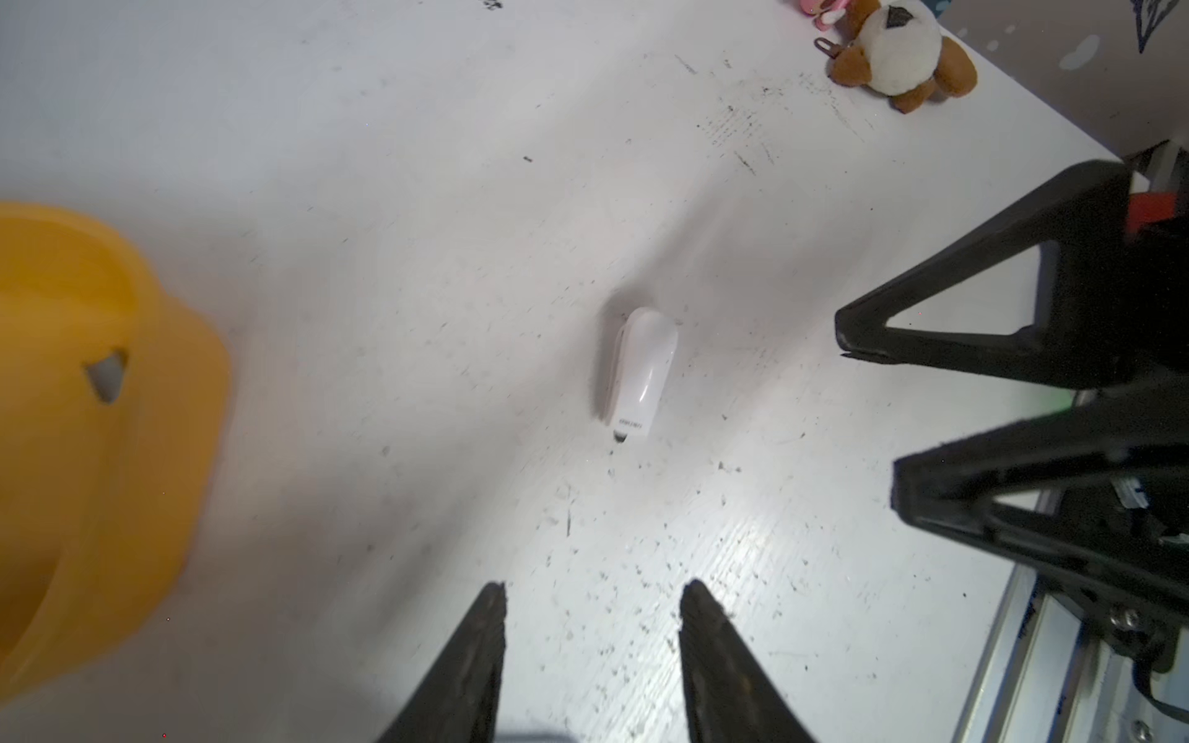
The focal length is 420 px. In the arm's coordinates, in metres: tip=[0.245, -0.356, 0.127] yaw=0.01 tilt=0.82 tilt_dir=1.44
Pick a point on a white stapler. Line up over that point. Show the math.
White stapler: pixel (636, 373)
Where the gripper would land: (552, 560)
Gap right in the picture ≈ 0.039 m
Gap up in the picture ≈ 0.082 m
Picture right, in the arm's axes = (cos(yaw), sin(yaw)) = (cos(0.01), sin(0.01)) = (1.000, 0.010)
Picture up, in the arm's axes = (-sin(yaw), cos(yaw)) = (-0.010, 1.000)
Move = gap right × picture right + gap up × picture up = 0.039 × (1.000, 0.010) + 0.082 × (-0.010, 1.000) = (0.038, 0.082) m
Goal = tip + move = (0.245, -0.356) + (0.038, 0.082) = (0.283, -0.274) m
Length of the move = √(0.038² + 0.082²) = 0.090 m
Lined up to begin with (within 0.02 m)? 0.090 ≥ 0.02, so no
